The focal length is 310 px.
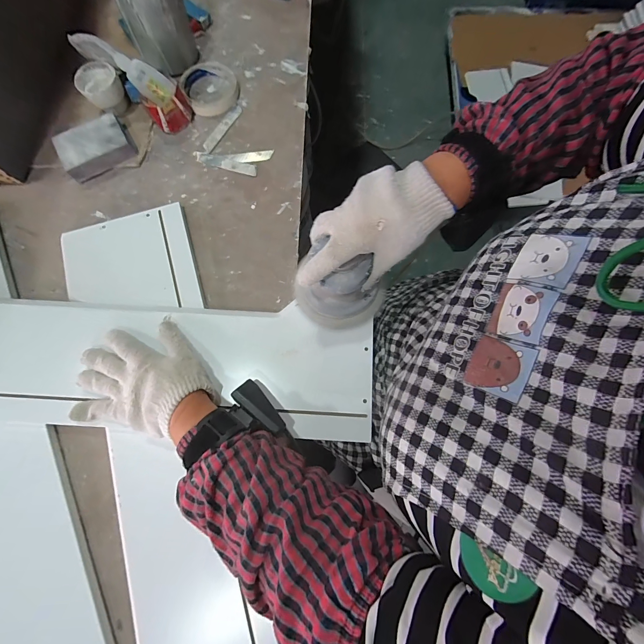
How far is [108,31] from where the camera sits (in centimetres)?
54.1

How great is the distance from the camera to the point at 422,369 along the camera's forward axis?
22.9cm

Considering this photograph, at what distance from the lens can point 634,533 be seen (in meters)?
0.124

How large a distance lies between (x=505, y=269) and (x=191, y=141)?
0.503 m

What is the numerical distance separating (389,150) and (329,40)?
0.734 meters

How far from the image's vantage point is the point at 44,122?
0.521 meters

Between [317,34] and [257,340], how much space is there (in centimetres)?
196.5

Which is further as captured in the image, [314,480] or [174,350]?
[174,350]

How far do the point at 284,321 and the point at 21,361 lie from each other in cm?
33.3

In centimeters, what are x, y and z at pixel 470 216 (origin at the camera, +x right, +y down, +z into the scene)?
(15.2, -10.8, 31.5)

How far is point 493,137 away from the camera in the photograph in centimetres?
27.1

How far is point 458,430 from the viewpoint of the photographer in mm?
191

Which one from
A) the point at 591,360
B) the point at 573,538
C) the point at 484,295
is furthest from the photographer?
the point at 484,295

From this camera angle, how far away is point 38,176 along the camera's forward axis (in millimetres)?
486

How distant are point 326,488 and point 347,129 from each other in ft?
5.258

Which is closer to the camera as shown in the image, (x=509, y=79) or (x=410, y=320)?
(x=410, y=320)

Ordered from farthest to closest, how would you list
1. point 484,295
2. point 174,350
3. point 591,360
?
point 174,350
point 484,295
point 591,360

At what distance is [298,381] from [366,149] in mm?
1444

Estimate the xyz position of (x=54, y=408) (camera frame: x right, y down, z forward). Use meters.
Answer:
(-0.324, 0.104, 0.373)

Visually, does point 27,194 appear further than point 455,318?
Yes

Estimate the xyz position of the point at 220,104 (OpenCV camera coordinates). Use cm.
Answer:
(-16.6, -35.5, 50.3)

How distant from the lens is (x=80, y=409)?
35.8 centimetres

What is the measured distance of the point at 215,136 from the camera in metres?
0.496
